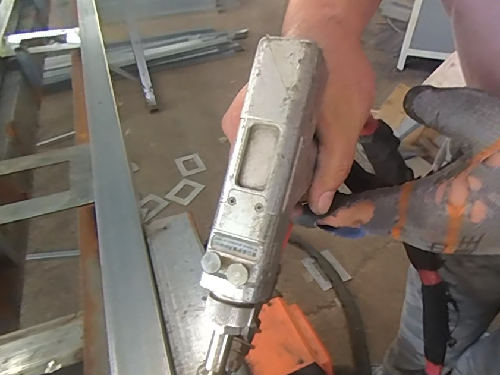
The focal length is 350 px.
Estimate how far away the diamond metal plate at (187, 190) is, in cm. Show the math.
Edges: (164, 197), (204, 186)
Real span ≈ 18.1 cm
Apparent span = √((204 - 164)² + (197 - 186)²) = 41 px
Distance = focal length · real span / apparent span = 350 · 18.1 / 41 = 154.5 cm
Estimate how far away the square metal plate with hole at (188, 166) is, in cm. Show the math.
Edges: (178, 169), (202, 161)
Real span ≈ 12.1 cm
Apparent span = √((202 - 178)² + (169 - 161)²) = 25 px
Distance = focal length · real span / apparent span = 350 · 12.1 / 25 = 169.4 cm
